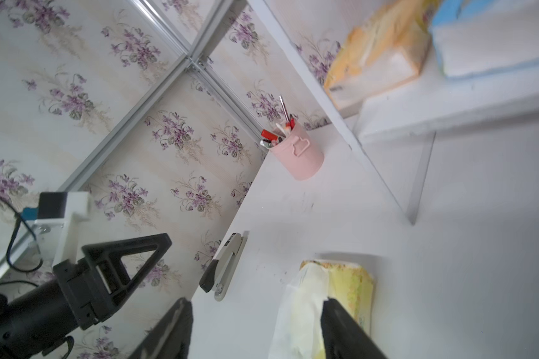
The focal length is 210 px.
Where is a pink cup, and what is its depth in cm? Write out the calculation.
Location: (297, 153)
Endpoints: (285, 138), (316, 172)
Size in pixels = sqrt((316 - 285)**2 + (172 - 138)**2) = 46 px
True size ~ 10.9 cm
Depth = focal length * true size / size in pixels = 210 * 10.9 / 46 = 49.8 cm
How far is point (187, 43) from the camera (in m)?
0.644
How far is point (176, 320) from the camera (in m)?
0.083
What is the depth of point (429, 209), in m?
0.289
